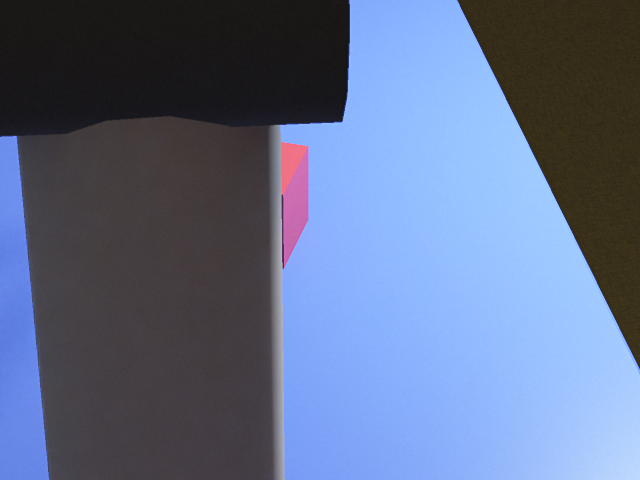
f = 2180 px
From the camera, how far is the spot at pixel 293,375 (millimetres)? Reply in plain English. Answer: Roughly 931 mm.
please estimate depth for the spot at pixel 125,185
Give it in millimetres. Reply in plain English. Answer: About 467 mm.
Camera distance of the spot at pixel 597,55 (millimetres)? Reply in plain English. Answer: It's 2527 mm away.
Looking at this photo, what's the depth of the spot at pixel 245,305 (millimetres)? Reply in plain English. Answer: The camera is 498 mm from the spot at pixel 245,305.
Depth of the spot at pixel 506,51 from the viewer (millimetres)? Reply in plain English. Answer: The spot at pixel 506,51 sits about 2534 mm away.
